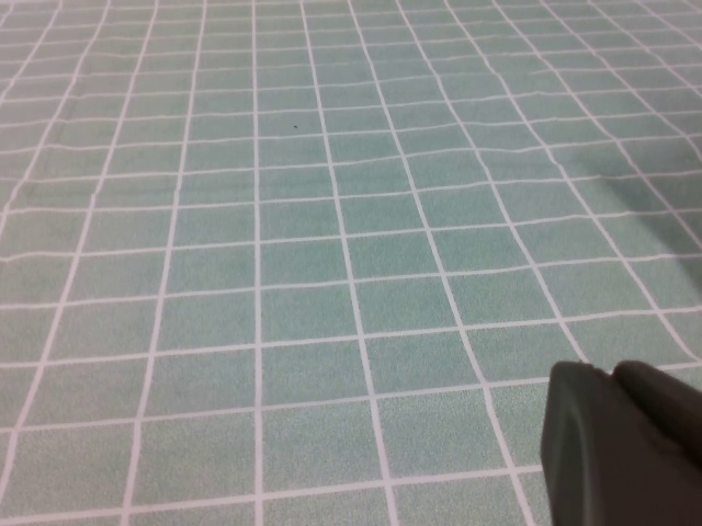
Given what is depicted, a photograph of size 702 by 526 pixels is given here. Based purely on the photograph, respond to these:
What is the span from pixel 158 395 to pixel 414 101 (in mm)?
311

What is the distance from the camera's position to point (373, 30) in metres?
0.62

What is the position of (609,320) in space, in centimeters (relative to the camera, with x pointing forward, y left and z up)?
(33.0, -13.0, -2.4)

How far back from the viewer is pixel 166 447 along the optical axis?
0.937 ft

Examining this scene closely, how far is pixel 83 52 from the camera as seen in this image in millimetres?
606

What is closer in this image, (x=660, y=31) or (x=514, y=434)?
(x=514, y=434)

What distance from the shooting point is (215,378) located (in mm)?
313

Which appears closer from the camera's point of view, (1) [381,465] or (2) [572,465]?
(2) [572,465]

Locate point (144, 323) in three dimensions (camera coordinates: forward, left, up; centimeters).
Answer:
(34.1, 10.4, -2.7)

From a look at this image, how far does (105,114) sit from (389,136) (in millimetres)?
221

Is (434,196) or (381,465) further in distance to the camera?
(434,196)

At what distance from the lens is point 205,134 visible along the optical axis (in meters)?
0.49

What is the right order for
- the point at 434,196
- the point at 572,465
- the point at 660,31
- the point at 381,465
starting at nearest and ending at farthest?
the point at 572,465 < the point at 381,465 < the point at 434,196 < the point at 660,31

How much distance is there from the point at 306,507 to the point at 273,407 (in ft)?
0.17

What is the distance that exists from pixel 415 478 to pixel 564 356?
9.7cm

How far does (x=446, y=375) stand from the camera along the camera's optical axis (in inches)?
12.16

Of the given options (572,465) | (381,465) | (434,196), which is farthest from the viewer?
(434,196)

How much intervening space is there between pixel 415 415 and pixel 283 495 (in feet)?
0.22

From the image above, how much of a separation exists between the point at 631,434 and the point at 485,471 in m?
0.20

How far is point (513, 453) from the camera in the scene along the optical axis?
277 mm

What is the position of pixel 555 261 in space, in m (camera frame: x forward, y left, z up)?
(0.365, -0.114, 0.006)

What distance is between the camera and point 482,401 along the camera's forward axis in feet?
0.97

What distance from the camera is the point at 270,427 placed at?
29.1 cm
